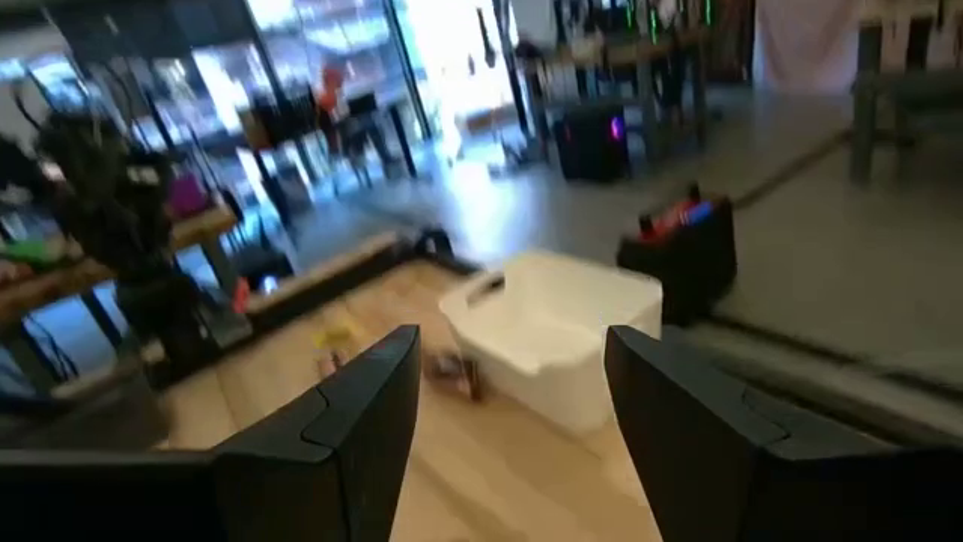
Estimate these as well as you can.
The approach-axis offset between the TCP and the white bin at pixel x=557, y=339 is 0.375 metres.
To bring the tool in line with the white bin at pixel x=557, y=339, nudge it right.
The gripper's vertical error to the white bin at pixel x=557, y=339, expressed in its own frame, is 0.198 metres down.
